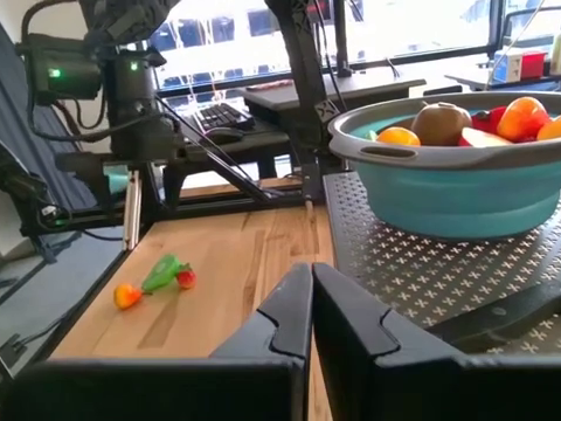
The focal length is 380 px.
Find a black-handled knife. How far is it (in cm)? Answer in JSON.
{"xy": [497, 323], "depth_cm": 17.9}
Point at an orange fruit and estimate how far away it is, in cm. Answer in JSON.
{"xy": [395, 136], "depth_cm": 24.2}
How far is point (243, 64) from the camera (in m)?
3.322
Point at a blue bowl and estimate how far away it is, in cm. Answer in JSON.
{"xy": [461, 193], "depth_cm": 23.1}
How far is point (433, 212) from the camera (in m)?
0.251
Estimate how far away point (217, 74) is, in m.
3.363
